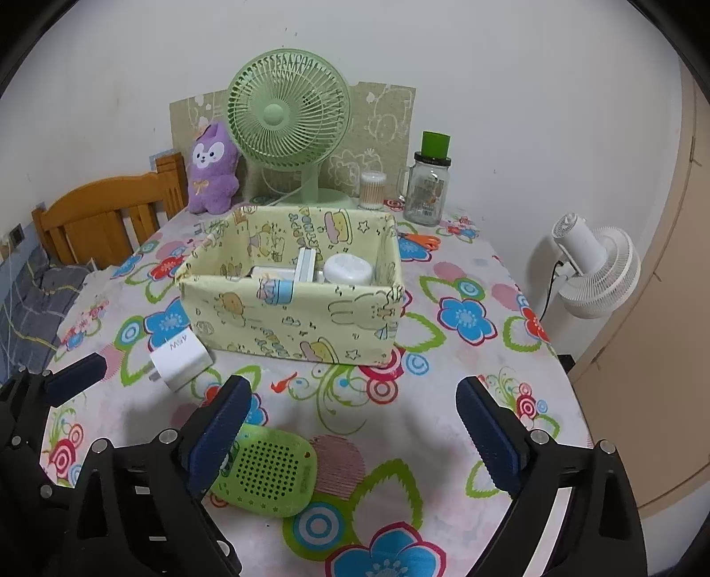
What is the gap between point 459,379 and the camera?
0.26 m

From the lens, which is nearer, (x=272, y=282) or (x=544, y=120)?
(x=272, y=282)

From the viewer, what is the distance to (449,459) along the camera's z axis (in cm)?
19.5

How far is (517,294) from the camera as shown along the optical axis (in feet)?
1.22

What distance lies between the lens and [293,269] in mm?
363

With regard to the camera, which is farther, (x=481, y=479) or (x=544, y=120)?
(x=544, y=120)

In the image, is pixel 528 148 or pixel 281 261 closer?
pixel 281 261

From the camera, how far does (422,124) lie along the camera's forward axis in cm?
50.8

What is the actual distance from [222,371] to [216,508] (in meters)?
0.14

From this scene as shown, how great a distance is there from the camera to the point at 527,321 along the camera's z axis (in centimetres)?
32.8

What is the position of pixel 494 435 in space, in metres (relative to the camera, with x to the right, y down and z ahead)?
(0.047, 0.044, 0.074)

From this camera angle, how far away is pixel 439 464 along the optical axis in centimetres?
19.2

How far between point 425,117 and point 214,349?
1.993 feet

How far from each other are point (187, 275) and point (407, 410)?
226 millimetres

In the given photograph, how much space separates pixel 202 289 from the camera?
200mm

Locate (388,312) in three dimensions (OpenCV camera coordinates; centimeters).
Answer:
(2.7, 0.6, 21.2)

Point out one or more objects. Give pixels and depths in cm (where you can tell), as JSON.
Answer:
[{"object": "glass jar", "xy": [428, 187]}, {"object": "white fan", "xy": [595, 266]}, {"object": "speaker", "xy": [266, 475], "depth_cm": 17.2}, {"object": "green desk fan", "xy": [289, 116], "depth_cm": 32.4}, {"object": "swab pot", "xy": [372, 191], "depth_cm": 54.3}, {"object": "purple plush", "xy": [213, 169], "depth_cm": 48.3}]

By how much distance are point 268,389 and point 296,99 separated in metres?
0.38
